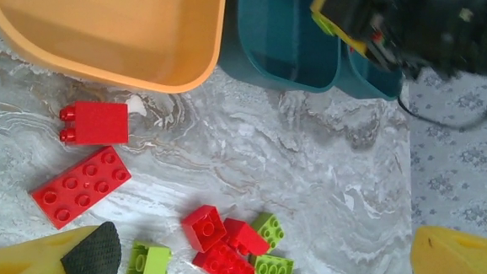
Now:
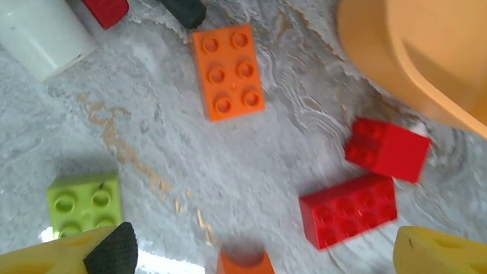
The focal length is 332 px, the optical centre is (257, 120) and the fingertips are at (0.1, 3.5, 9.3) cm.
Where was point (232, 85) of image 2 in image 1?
out of view
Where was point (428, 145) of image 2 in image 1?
[127, 110]
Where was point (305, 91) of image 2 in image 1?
out of view
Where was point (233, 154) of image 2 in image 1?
out of view
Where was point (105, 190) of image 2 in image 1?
out of view
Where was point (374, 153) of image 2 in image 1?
[73, 130]
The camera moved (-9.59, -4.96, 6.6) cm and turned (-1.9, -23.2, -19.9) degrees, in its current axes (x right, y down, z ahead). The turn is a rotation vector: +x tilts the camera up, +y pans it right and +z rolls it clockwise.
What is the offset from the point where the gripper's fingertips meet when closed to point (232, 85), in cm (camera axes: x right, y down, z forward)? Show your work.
Same point in image 1: out of view, so can't triangulate
Estimated depth ≈ 17.8 cm
Right of the camera = (x - centre x) · depth / focal length = (232 - 257) · 17.8 / 332 = -1.3 cm
Down from the camera = (y - centre y) · depth / focal length = (85 - 120) · 17.8 / 332 = -1.9 cm
Offset = (right, down, depth) - fingertips = (-1.3, -1.9, 17.8) - (0.1, 3.5, 9.3) = (-1.4, -5.4, 8.5) cm
Would the fingertips close on that exact spot? no
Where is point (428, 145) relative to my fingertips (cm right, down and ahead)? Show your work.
Same point in image 1: (127, 110)
Lens distortion: small
Corrected for the turn = (127, 110) rotated by (1.9, 23.2, 19.9) degrees = (277, 82)
Shift in x = 277 - 428 = -151 px
Pixels from centre = 277 - 257 = 20 px
Depth = (focal length · move right - pixels from centre · move ahead) / shift = (332 · (-9.59) - 20 · 6.6) / (-151) = (-3183.88 - 132) / (-151) = -3315.88 / (-151) = 22.0 cm
Right of the camera = (x - centre x) · depth / focal length = (428 - 257) · 22.0 / 332 = 11.3 cm
Down from the camera = (y - centre y) · depth / focal length = (145 - 120) · 22.0 / 332 = 1.7 cm
Offset = (right, down, depth) - fingertips = (11.3, 1.7, 22.0) - (0.1, 3.5, 9.3) = (11.2, -1.8, 12.7) cm
Would the fingertips close on that exact spot? no
